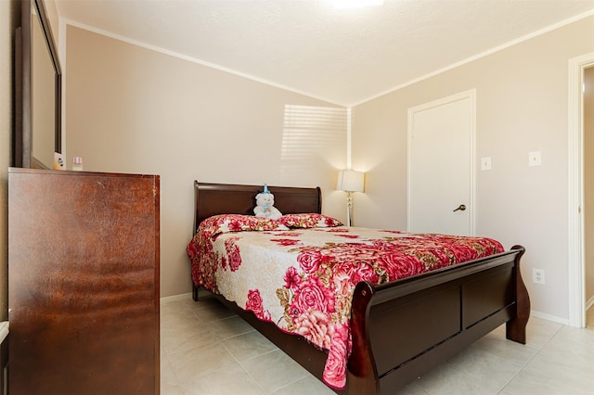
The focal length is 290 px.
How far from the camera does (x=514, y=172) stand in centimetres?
265

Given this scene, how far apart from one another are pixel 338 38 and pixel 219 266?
2207 millimetres

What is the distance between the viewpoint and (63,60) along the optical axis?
236cm

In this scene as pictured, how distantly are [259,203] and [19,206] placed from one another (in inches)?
91.0

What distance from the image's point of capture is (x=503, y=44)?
8.88 ft

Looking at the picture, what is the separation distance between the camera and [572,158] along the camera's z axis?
2293mm

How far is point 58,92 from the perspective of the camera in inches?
75.7

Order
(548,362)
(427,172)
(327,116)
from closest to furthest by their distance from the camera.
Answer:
1. (548,362)
2. (427,172)
3. (327,116)

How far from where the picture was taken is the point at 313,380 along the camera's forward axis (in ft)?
5.13

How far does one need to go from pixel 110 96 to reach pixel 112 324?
7.41ft

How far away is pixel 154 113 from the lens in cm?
277

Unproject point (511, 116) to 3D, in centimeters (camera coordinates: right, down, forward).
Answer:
(197, -74, 268)

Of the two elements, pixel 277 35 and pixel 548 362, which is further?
pixel 277 35

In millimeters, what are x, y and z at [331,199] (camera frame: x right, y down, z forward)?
(491, 33, 4121)

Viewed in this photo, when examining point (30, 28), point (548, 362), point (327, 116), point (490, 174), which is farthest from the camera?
point (327, 116)

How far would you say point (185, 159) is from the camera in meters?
2.92

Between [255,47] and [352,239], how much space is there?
2010 millimetres

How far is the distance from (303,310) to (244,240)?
2.83ft

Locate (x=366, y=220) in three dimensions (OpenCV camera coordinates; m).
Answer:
(0.96, 0.32, 4.06)

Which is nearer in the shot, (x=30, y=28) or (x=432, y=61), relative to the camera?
(x=30, y=28)

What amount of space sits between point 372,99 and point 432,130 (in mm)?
1019

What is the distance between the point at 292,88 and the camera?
12.1 ft

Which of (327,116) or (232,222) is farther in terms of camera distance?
(327,116)
